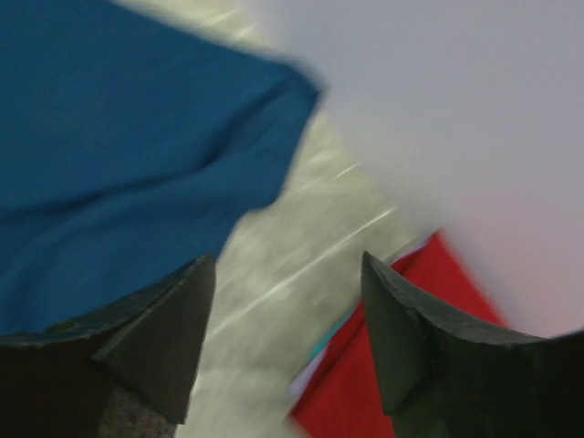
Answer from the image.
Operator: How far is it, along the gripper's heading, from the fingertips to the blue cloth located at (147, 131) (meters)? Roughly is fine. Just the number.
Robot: 0.16
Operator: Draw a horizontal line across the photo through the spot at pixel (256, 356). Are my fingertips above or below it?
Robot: above
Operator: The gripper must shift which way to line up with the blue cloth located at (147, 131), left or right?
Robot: left
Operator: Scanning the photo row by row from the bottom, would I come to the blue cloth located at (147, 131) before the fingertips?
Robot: no
